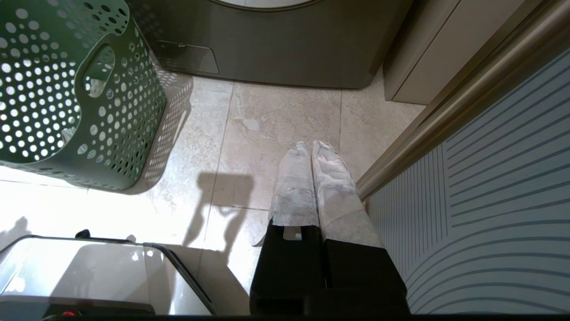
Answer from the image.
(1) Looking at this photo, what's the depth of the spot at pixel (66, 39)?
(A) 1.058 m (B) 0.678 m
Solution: (B)
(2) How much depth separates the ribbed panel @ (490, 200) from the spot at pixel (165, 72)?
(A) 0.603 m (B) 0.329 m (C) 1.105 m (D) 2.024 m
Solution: (A)
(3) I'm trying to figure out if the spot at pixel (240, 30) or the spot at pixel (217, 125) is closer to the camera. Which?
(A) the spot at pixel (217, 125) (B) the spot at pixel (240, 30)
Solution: (B)
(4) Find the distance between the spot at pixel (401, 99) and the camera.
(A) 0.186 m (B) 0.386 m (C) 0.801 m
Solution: (C)
